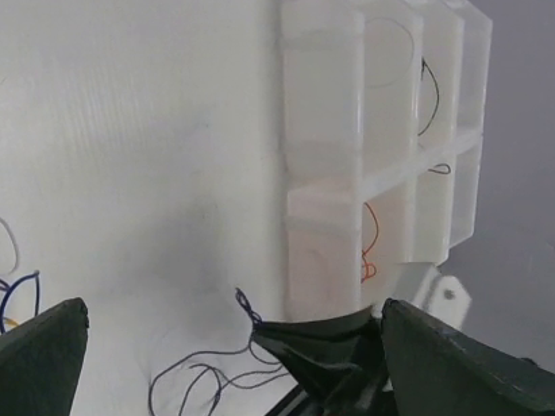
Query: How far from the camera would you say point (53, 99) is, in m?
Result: 0.296
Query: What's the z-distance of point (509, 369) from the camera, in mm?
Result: 93
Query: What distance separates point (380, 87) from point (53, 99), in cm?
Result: 32.3
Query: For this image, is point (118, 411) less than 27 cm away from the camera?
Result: no
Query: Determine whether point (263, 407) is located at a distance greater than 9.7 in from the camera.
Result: yes
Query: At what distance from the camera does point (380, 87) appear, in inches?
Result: 20.6
